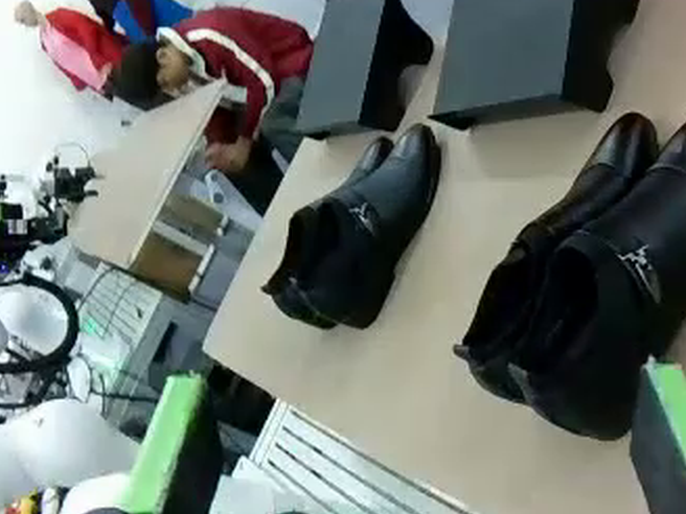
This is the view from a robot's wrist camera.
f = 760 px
Q1. Is the point at (551,485) nearer than 120 cm to the camera or not? (Y/N)
A1. Y

Q2. Is the point at (3,228) nearer than 60 cm to the camera or not? (Y/N)
A2. N

Q3. Is the point at (565,456) nearer than 30 cm to the camera or not? (Y/N)
A3. N

Q4. Is the point at (538,406) nearer than 100 cm to the camera or not? (Y/N)
A4. Y

